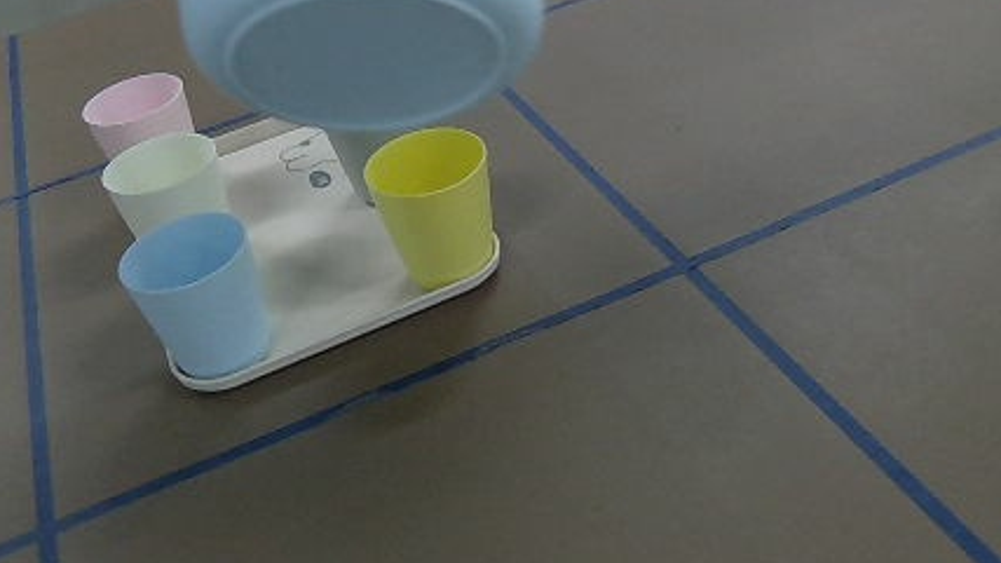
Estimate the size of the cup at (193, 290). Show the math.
True size ~ 9.8 cm
Opposite edges: (171, 223), (222, 374)
Apparent size = sqrt((222 - 171)**2 + (374 - 223)**2) = 159 px
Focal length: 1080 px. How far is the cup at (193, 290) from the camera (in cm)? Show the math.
Depth = focal length * true size / apparent size = 1080 * 9.8 / 159 = 66.6 cm
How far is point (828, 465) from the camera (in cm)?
52.7
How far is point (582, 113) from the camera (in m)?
0.85
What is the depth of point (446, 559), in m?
0.53
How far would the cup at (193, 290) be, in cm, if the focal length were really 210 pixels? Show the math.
Depth = focal length * true size / apparent size = 210 * 9.8 / 159 = 12.9 cm
